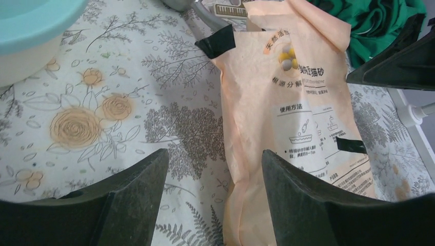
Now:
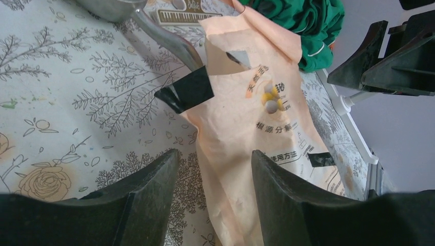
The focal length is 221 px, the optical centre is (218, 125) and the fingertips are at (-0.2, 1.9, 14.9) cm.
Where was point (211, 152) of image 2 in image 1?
[229, 92]
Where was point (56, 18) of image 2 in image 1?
[141, 6]
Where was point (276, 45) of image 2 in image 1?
[320, 31]
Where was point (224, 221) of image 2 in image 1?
[235, 154]
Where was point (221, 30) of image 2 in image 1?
[263, 12]
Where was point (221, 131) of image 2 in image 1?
[239, 76]
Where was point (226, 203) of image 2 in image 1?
[237, 137]
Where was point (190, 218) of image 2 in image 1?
[211, 163]
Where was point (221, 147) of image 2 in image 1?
[237, 89]
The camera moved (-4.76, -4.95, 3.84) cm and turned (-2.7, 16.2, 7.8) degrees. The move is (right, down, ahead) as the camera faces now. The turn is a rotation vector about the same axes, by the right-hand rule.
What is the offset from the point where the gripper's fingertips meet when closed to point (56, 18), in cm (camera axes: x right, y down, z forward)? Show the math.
Match in image 1: (141, 6)
Lens distortion: small
Corrected for the turn = (141, 6) rotated by (2.7, -16.2, -7.8) degrees = (36, -11)
Parallax in y = -11 - 18 = -29 px
Pixels from centre = -11 - 125 = -136 px
Depth = (focal length × move down - pixels from centre × move ahead) / parallax = (221 × (-4.95) - (-136) × 3.84) / (-29) = (-1093.95 - (-522.24)) / (-29) = -571.71 / (-29) = 19.7 cm
Right of the camera ≈ -14.7 cm
Down from the camera ≈ -9.6 cm
Offset = (right, down, depth) - fingertips = (-14.7, -9.6, 19.7) - (-0.2, 1.9, 14.9) = (-14.5, -11.5, 4.8) cm
Between the fingers? no
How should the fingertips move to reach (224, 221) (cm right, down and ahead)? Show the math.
Match in image 1: (235, 154)
Lens distortion: small
Corrected for the turn = (235, 154) rotated by (2.7, -16.2, -7.8) degrees = (175, 146)
Parallax in y = 146 - 221 = -75 px
Pixels from centre = 146 - 125 = 21 px
Depth = (focal length × move down - pixels from centre × move ahead) / parallax = (221 × (-4.95) - 21 × 3.84) / (-75) = (-1093.95 - 80.64) / (-75) = -1174.59 / (-75) = 15.7 cm
Right of the camera = (x - centre x) × depth / focal length = (224 - 218) × 15.7 / 221 = 0.4 cm
Down from the camera = (y - centre y) × depth / focal length = (221 - 125) × 15.7 / 221 = 6.8 cm
Offset = (right, down, depth) - fingertips = (0.4, 6.8, 15.7) - (-0.2, 1.9, 14.9) = (0.6, 4.9, 0.8) cm
Between the fingers? no
